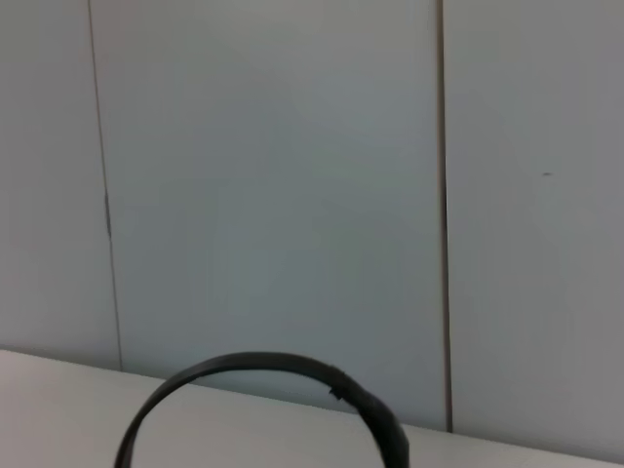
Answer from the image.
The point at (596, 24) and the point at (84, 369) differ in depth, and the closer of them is the point at (596, 24).
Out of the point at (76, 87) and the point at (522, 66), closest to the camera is the point at (522, 66).
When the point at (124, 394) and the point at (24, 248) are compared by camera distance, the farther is the point at (24, 248).
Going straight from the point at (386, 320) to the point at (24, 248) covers 480 millimetres.
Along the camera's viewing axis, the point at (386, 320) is 527 millimetres out.
